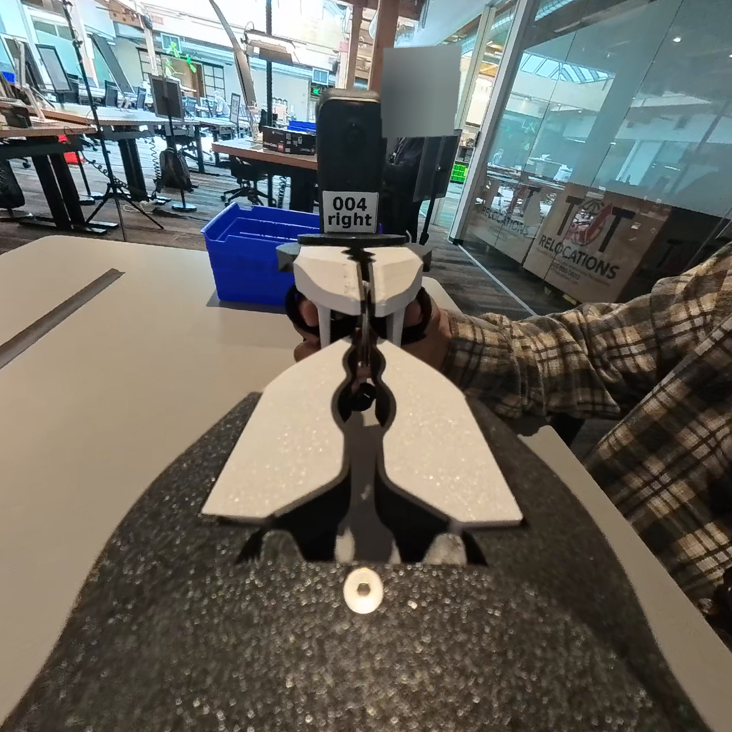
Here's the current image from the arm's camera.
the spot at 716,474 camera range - 29.8 cm.
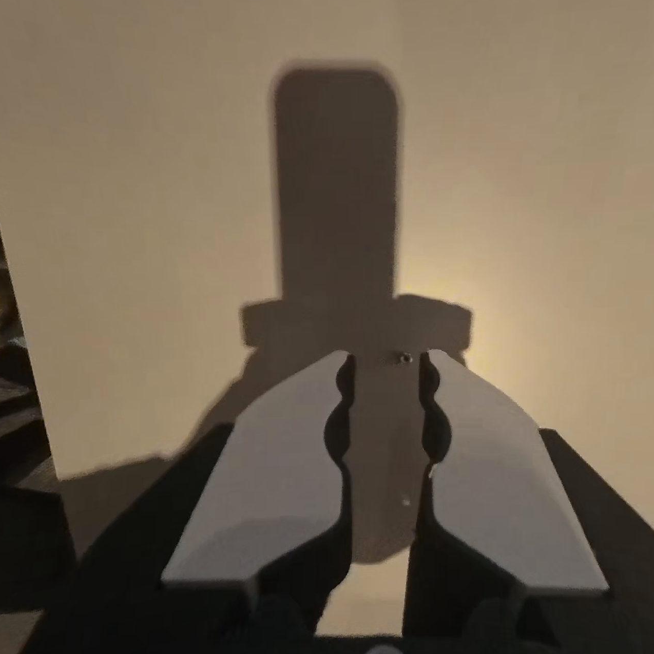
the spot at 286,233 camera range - 18.3 cm.
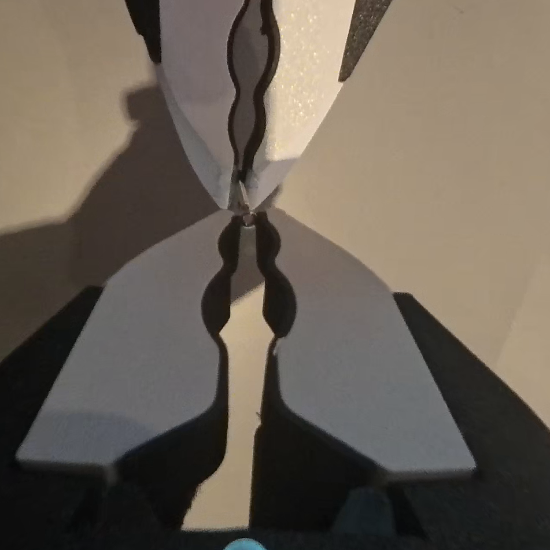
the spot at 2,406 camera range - 6.9 cm.
